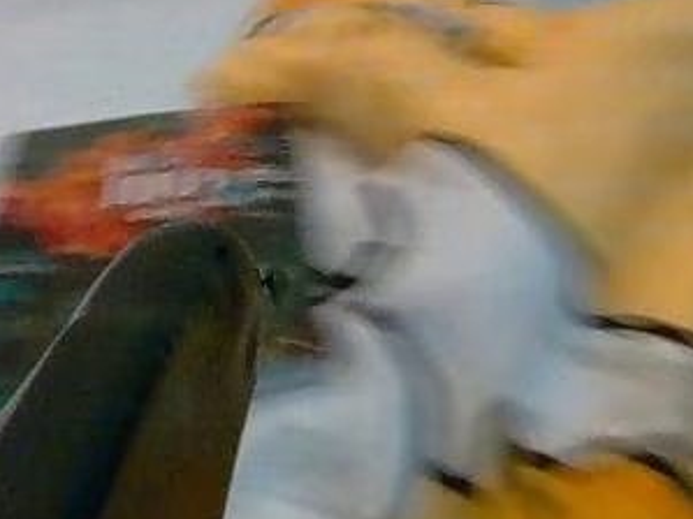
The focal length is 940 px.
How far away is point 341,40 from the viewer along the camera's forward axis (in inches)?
18.54

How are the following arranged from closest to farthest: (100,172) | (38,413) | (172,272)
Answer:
(38,413) < (172,272) < (100,172)

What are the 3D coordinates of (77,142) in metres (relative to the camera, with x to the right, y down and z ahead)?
(-0.125, -0.055, 0.459)

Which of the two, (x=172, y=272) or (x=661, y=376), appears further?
(x=661, y=376)

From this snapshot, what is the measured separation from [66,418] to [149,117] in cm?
41.6

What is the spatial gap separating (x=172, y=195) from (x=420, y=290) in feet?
0.457

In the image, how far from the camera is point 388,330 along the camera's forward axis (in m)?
0.315

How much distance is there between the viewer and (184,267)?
0.300 feet

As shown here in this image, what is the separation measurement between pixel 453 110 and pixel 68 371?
1.172 feet

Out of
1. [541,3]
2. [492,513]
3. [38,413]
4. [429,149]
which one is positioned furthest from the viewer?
[541,3]

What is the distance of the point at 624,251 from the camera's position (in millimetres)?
322

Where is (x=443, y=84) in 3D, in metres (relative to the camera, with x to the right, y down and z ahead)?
(0.046, -0.082, 0.439)

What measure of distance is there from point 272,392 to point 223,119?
18.6 centimetres

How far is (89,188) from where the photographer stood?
422mm

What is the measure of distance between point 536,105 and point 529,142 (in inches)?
0.78

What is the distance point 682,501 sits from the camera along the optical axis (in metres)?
0.262

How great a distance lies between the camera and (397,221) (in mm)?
347

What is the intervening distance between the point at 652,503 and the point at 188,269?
0.211 metres

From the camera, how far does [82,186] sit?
423 millimetres

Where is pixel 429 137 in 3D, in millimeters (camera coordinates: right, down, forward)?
(33, -48, 370)

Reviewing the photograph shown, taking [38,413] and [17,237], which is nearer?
[38,413]

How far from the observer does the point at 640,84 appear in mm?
358

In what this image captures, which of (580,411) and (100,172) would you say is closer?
(580,411)
